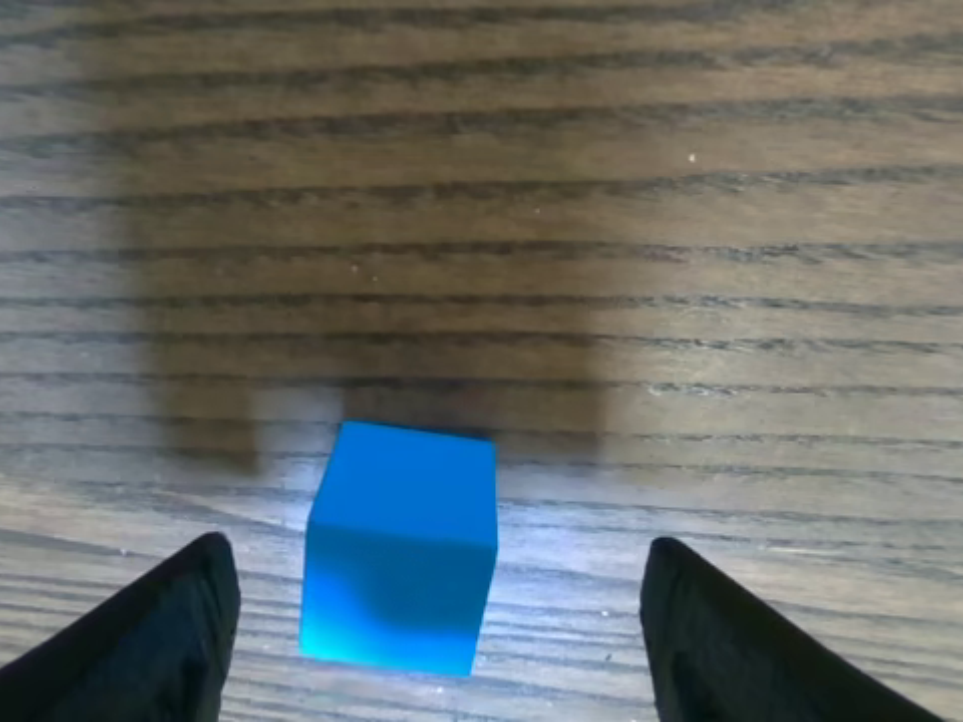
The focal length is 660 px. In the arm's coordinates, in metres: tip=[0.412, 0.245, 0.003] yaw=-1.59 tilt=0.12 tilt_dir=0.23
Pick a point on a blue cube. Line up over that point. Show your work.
Blue cube: pixel (400, 546)
Where the gripper would land: (442, 569)
Error right in the picture ≈ -0.006 m
Error up in the picture ≈ 0.010 m
Picture right, in the arm's axes = (cos(yaw), sin(yaw)) = (cos(-1.59), sin(-1.59)) = (-0.019, -1.000)
Picture up, in the arm's axes = (-sin(yaw), cos(yaw)) = (1.000, -0.019)
Move = error right · picture right + error up · picture up = -0.006 · (-0.019, -1.000) + 0.010 · (1.000, -0.019) = (0.010, 0.006) m
Target = tip + move = (0.412, 0.245) + (0.010, 0.006) = (0.422, 0.251) m
Distance to move = √(0.010² + 0.006²) = 0.012 m
Lined up before moving (within 0.02 m)? 0.012 < 0.02, so yes
